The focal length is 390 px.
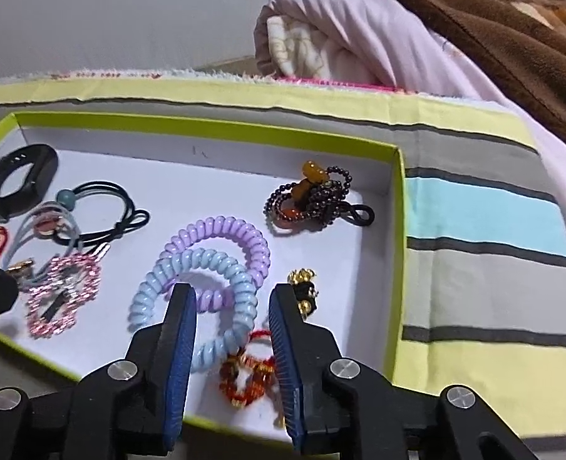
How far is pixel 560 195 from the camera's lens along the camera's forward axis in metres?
0.267

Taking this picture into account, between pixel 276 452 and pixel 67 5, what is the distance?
1.236 meters

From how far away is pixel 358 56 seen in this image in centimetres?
44.1

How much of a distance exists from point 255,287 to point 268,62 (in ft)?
1.797

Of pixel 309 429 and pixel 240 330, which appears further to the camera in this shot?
pixel 240 330

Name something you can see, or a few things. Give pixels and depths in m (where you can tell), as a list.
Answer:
- red knotted bracelet (247, 372)
- rolled pink quilt (357, 37): 0.430 m
- pink beaded hair clip (63, 296): 0.168 m

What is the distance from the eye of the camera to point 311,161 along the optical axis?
0.213 metres

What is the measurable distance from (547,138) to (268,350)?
0.346m

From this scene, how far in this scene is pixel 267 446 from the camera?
0.131m

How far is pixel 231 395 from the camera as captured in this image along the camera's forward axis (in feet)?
0.463

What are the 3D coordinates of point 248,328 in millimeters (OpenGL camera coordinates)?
(-13, -39, -148)

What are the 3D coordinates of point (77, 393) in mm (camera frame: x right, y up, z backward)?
(-40, -34, -65)

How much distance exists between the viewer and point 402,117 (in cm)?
26.3

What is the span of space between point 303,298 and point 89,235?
118mm

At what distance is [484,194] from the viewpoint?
21.1 centimetres

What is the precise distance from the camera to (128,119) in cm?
22.1

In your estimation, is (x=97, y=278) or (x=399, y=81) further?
(x=399, y=81)

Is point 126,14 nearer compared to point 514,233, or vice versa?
point 514,233
